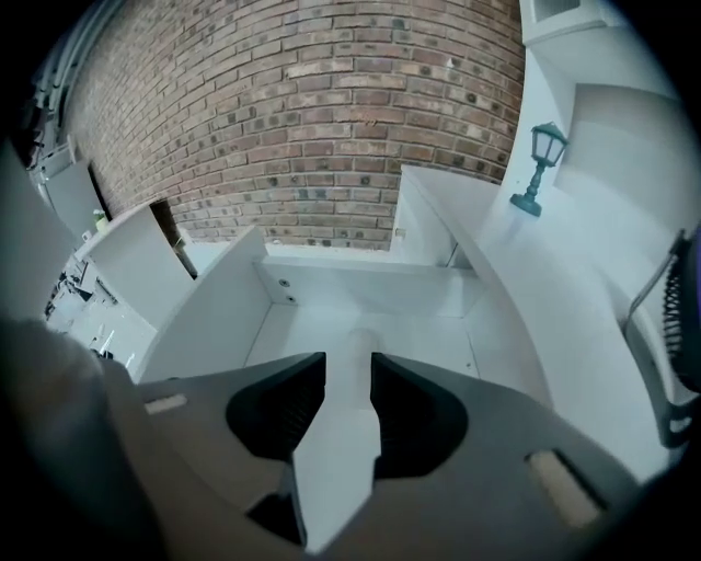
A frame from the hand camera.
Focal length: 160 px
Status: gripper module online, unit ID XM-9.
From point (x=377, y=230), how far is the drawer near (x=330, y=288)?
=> 60.9 centimetres
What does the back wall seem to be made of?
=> It seems to be made of brick.
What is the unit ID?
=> The unit ID is XM-9.
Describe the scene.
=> A gripper with black fingertips is held over an open, empty-looking white compartment. A small lamp-post ornament stands on a white surface to the right. A brick-patterned wall fills the background.
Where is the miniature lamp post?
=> On the white surface at right
